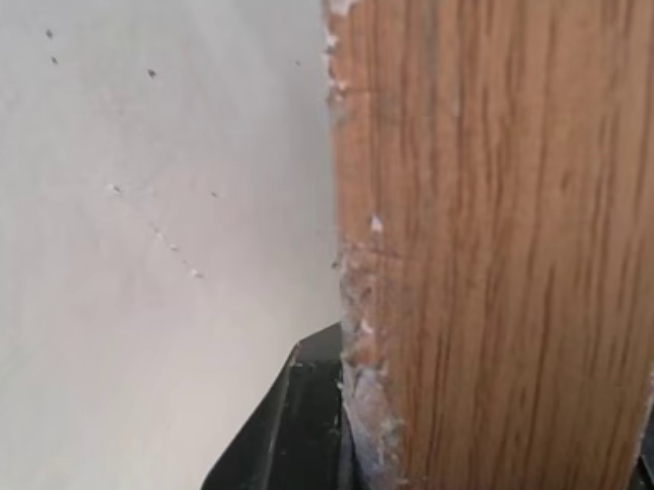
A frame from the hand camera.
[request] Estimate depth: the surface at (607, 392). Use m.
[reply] 0.057 m
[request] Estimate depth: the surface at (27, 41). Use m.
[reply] 0.162 m
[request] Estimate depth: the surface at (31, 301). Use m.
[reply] 0.142 m
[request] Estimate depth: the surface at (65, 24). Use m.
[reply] 0.172 m
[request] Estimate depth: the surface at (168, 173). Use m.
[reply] 0.185 m
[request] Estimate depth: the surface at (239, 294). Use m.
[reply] 0.194 m
